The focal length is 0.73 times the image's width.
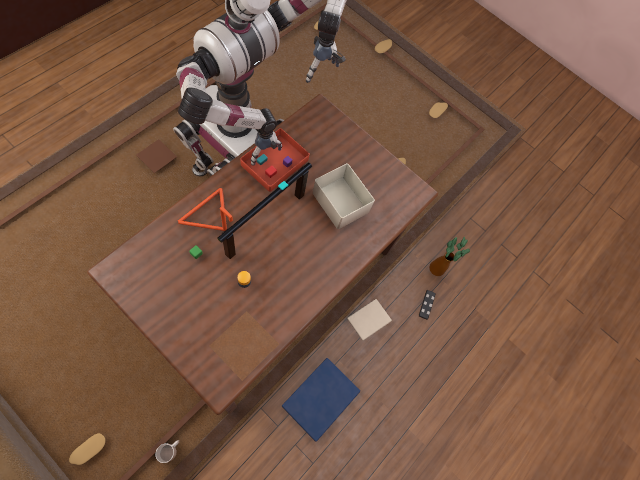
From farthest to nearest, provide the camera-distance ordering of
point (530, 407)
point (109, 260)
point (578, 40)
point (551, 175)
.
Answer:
point (578, 40) → point (551, 175) → point (530, 407) → point (109, 260)

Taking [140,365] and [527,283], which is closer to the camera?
[140,365]

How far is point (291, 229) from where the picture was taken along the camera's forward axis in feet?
6.91

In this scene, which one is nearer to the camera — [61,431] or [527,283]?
[61,431]

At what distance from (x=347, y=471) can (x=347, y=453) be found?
0.09 meters

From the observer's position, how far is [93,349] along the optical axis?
2.52m

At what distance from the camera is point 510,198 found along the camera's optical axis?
10.657ft

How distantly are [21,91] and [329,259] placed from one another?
2.50 metres

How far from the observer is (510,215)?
10.480 ft

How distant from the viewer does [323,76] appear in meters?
3.44

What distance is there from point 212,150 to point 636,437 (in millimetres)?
3064

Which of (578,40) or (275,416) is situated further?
(578,40)

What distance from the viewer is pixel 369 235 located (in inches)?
84.22

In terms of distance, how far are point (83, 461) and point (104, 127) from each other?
1.96m

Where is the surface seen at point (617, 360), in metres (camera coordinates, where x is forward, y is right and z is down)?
(2.878, 1.808, 0.732)

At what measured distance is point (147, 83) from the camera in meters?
3.26

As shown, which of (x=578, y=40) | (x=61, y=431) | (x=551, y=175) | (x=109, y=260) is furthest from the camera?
(x=578, y=40)

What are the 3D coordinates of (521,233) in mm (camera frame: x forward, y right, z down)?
(3149, 1340, -43)

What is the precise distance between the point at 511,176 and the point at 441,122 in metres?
0.62

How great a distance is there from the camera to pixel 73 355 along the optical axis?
8.202 feet

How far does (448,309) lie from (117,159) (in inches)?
88.90

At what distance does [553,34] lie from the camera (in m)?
3.71

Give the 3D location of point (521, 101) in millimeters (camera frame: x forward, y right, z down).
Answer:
(3608, 1535, -1055)
